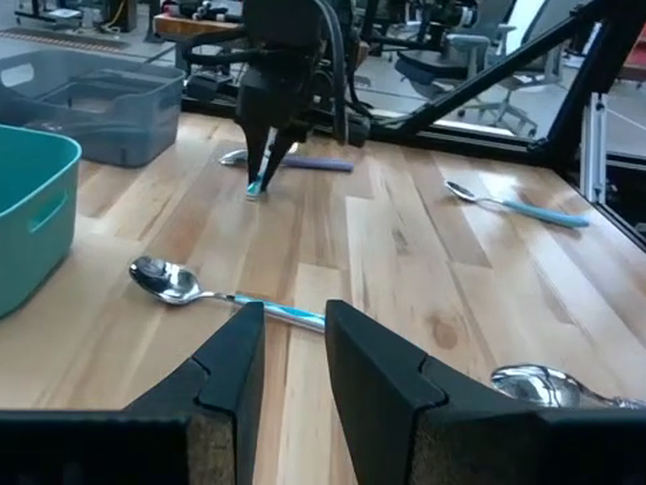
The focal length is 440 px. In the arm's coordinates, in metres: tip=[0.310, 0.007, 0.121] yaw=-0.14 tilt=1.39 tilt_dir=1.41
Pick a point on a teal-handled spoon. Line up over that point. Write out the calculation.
Teal-handled spoon: at (217, 294)
Spot straight below the gripper: below the picture
Error right in the picture ≈ -0.027 m
Error up in the picture ≈ 0.171 m
Picture right, in the arm's axes = (cos(yaw), sin(yaw)) = (cos(-0.14), sin(-0.14)) = (0.990, -0.140)
Picture up, in the arm's axes = (-sin(yaw), cos(yaw)) = (0.140, 0.990)
Move = error right × picture right + error up × picture up = -0.027 × (0.990, -0.140) + 0.171 × (0.140, 0.990) = (-0.003, 0.173) m
New position = tip + move = (0.310, 0.007) + (-0.003, 0.173) = (0.307, 0.180) m
Distance to move = √((-0.003)² + 0.173²) = 0.173 m
Lined up already (within 0.02 m)? 0.173 ≥ 0.02, so no
